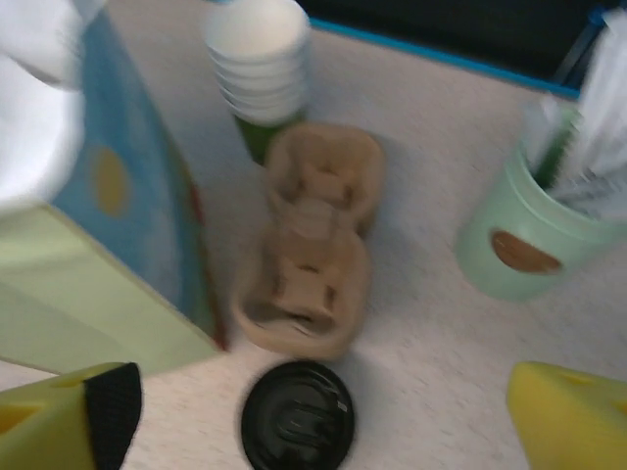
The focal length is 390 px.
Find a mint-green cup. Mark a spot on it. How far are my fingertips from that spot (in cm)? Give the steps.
Where the fingertips would meet: at (320, 381), depth ≈ 9.3 cm
Mint-green cup: at (523, 240), depth ≈ 29.7 cm
Forward = object depth - fingertip depth = 29.7 - 9.3 = 20.4 cm
Right of the fingertips ≈ 16.1 cm
Down from the fingertips ≈ -3.3 cm
Straight-line distance = sqrt(forward^2 + right^2 + down^2) = sqrt(20.4^2 + 16.1^2 + (-3.3)^2) = 26.2 cm
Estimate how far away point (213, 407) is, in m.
0.34
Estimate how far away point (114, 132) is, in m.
0.20
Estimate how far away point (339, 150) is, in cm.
37.7
